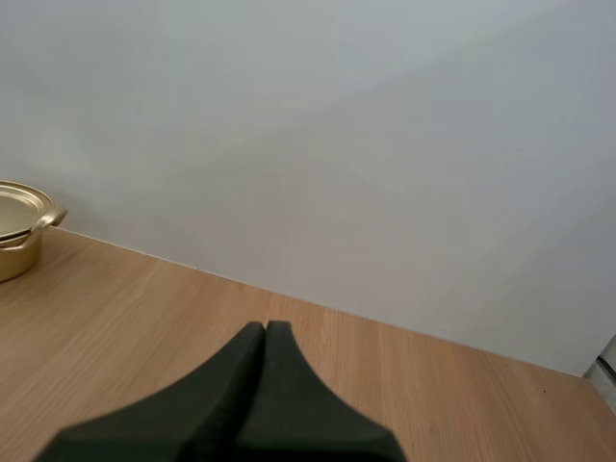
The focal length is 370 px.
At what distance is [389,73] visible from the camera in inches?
16.53

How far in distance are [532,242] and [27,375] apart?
58.9cm

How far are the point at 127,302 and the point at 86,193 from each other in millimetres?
191

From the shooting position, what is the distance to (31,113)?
50.1cm

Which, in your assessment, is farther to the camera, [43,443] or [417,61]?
[417,61]

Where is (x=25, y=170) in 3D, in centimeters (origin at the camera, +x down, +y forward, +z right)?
(-9.4, 54.3, -41.9)

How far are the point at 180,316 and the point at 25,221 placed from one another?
0.719 feet

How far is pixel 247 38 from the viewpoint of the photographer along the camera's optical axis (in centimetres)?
42.2

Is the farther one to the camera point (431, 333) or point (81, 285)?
point (431, 333)

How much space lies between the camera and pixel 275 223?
52.0 cm

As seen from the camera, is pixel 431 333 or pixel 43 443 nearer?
pixel 43 443

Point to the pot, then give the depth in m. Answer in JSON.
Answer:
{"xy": [20, 237], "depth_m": 0.425}

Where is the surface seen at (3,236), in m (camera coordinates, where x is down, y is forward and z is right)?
(0.002, 0.410, -0.341)

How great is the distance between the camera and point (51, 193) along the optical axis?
0.554 metres

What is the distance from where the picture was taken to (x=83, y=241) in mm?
564

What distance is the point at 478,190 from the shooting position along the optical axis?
1.517 ft

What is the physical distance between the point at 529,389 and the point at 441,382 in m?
0.139

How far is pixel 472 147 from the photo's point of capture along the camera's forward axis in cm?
44.2
